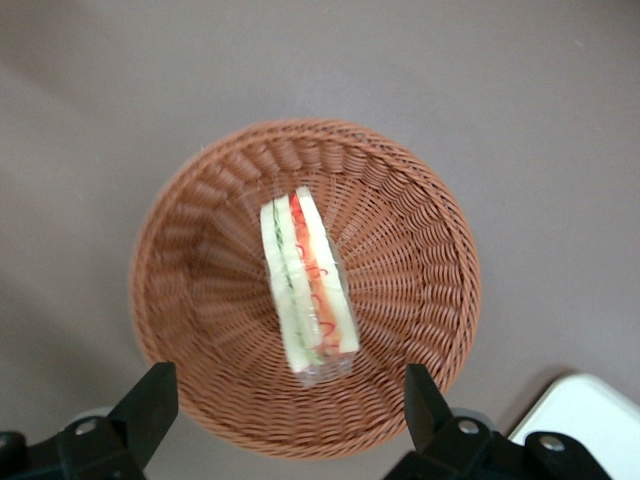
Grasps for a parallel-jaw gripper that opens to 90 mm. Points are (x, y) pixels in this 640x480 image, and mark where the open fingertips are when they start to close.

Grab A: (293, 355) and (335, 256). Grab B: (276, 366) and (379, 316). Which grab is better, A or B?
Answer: B

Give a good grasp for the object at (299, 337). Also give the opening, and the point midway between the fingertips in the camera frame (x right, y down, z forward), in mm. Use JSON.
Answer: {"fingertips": [[259, 314], [368, 298]], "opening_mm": 79, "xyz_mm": [-6, 44, 280]}

